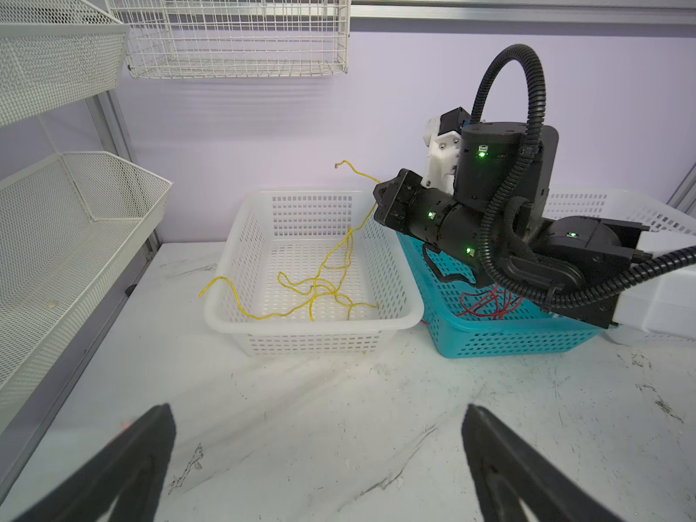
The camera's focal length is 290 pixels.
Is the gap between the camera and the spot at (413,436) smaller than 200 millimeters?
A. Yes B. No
B. No
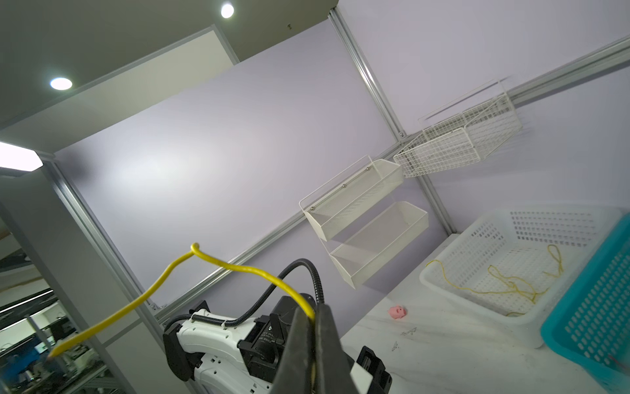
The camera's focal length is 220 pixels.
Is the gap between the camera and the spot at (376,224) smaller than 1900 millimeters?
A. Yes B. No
A. Yes
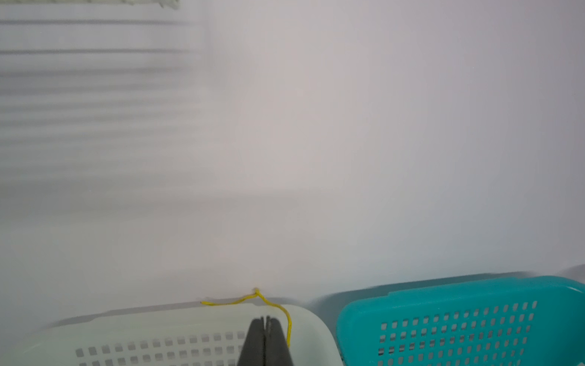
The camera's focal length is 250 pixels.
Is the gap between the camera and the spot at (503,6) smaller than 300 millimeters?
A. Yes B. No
A. Yes
